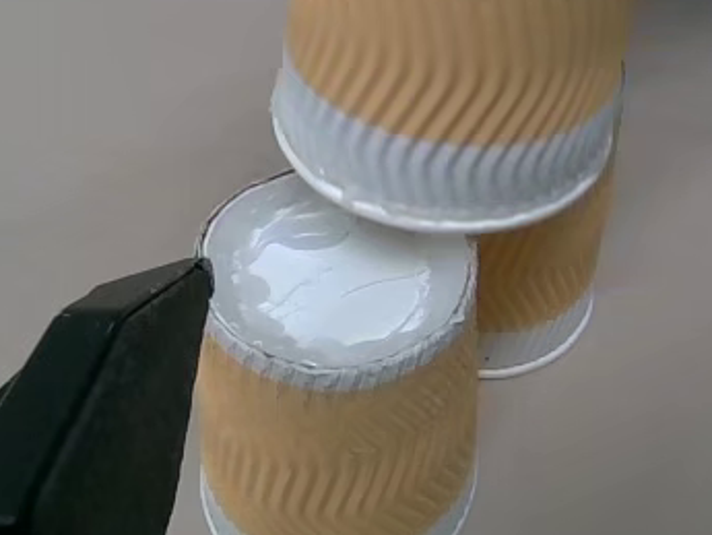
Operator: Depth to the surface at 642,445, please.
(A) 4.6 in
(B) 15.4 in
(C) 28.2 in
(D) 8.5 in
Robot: D
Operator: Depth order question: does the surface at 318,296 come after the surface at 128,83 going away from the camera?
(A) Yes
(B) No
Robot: B
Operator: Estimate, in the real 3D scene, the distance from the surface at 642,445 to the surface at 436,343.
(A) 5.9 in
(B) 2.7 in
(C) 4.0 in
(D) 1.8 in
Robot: C
